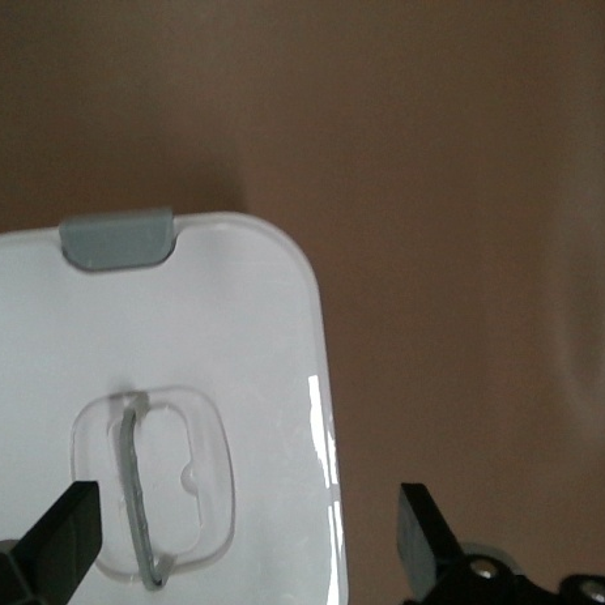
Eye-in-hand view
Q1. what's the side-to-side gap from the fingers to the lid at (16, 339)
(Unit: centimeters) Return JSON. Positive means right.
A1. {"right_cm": -14.2}

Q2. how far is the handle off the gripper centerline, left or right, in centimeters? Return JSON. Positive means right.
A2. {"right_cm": -7.7}

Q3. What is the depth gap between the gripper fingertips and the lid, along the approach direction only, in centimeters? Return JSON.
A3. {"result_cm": 12.9}

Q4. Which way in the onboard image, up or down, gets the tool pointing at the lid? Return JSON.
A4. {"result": "up"}

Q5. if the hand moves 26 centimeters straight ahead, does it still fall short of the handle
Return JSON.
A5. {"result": false}

